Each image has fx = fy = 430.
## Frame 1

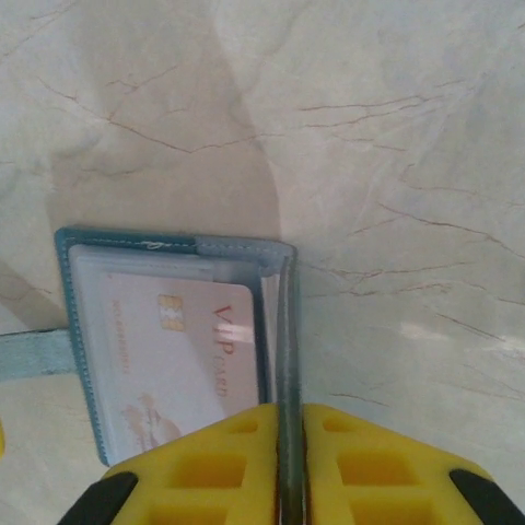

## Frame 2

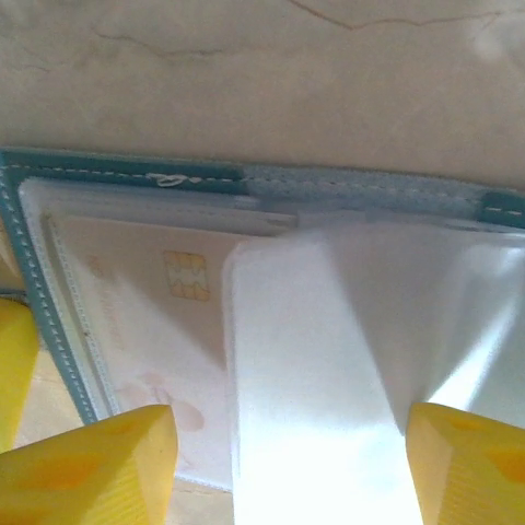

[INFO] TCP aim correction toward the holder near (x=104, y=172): 1 inch left; 2 inches up.
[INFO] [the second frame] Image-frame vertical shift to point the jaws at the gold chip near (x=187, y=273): Up.
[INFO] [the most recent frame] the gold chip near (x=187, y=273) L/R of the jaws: Left.
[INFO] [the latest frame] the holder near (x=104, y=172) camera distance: 3 inches.
